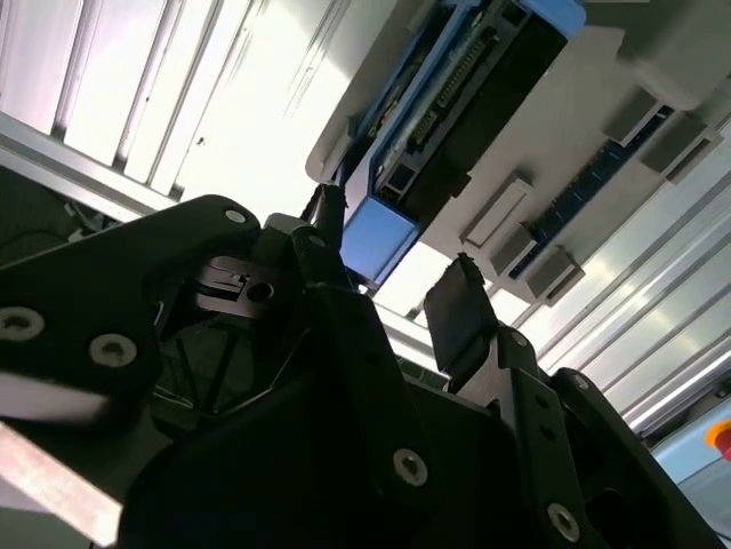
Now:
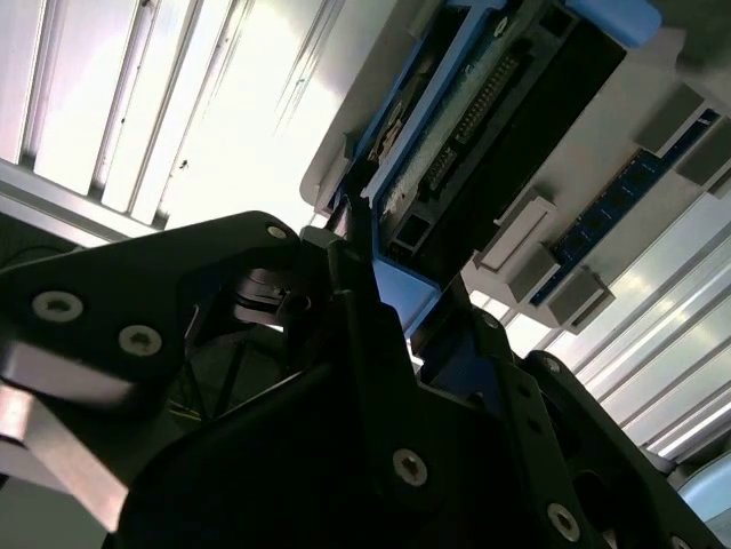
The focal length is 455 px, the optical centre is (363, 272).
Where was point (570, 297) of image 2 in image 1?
[545, 273]
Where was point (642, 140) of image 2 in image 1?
[609, 131]
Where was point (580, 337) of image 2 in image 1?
[555, 312]
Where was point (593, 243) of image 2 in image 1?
[565, 221]
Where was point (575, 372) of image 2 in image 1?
[550, 346]
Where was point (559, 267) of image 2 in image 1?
[535, 243]
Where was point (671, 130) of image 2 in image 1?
[633, 122]
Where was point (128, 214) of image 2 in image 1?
[148, 184]
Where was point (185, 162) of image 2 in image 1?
[202, 140]
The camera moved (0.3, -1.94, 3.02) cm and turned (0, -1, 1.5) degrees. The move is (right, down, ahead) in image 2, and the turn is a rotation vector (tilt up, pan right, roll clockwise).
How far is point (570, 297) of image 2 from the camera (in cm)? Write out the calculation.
Match in image 1: (545, 273)
Lens distortion: small
With the camera's turn undone = (545, 273) rotated by (0, 1, -1.5) degrees = (554, 268)
Disparity in y = 268 - 297 = -29 px
Pixels from centre = 268 - 272 = -4 px
Depth = (focal length * move down - pixels from centre * move ahead) / disparity = (455 * (-1.94) - (-4) * 3.02) / (-29) = (-882.7 - (-12.08)) / (-29) = -870.62 / (-29) = 30.0 cm
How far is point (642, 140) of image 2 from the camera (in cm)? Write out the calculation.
Match in image 1: (609, 131)
Lens distortion: small
With the camera's turn undone = (609, 131) rotated by (0, 1, -1.5) degrees = (616, 123)
Disparity in x = 616 - 642 = -26 px
Pixels from centre = 616 - 363 = 253 px
Depth = (focal length * move right - pixels from centre * move ahead) / disparity = (455 * 0.3 - 253 * 3.02) / (-26) = (136.5 - 764.06) / (-26) = -627.56 / (-26) = 24.1 cm
